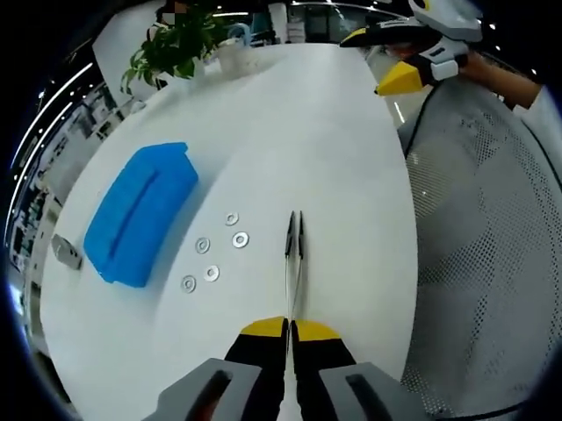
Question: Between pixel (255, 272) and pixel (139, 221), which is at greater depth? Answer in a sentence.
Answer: I think pixel (139, 221).

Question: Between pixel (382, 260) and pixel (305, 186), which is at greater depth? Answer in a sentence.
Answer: I think pixel (305, 186).

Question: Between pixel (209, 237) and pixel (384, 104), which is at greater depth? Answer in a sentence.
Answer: I think pixel (384, 104).

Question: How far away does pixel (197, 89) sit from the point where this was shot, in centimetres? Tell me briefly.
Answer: 42.2 cm, roughly.

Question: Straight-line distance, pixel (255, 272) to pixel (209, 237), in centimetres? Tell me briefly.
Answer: roughly 6.1 cm

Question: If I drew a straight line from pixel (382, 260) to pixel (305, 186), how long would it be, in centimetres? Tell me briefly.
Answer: approx 10.5 cm

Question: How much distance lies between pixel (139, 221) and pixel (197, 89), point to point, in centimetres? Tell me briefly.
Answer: About 51.1 cm apart.

